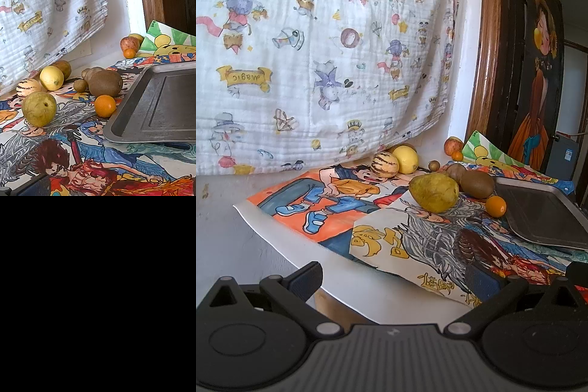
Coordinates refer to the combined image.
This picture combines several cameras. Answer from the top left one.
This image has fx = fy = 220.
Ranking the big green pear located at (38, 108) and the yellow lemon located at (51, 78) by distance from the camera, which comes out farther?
The yellow lemon, by depth.

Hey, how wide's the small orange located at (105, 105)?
0.032 metres

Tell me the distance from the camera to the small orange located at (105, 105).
Close to 0.322 metres.

